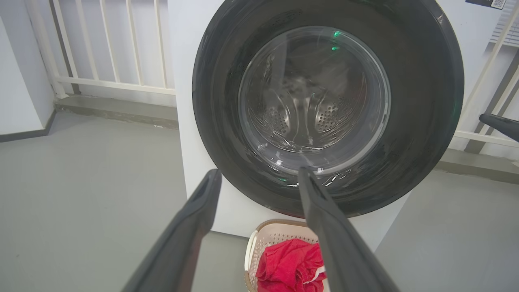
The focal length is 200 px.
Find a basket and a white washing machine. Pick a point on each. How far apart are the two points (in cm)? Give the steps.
Basket: at (274, 231), depth ≈ 56.9 cm
White washing machine: at (321, 83), depth ≈ 43.5 cm
Offset across the image ≈ 39.3 cm
Depth offset = 56.9 - 43.5 = 13.4 cm
Total distance = √(offset across the image² + depth offset²) = √(39.3² + 13.4²) = 41.5 cm
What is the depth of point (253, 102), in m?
0.468
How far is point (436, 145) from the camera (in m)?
0.369
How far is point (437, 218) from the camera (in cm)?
88.3
